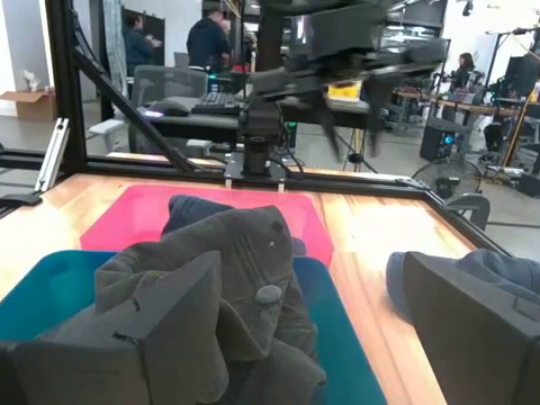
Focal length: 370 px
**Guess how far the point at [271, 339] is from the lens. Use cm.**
21.5

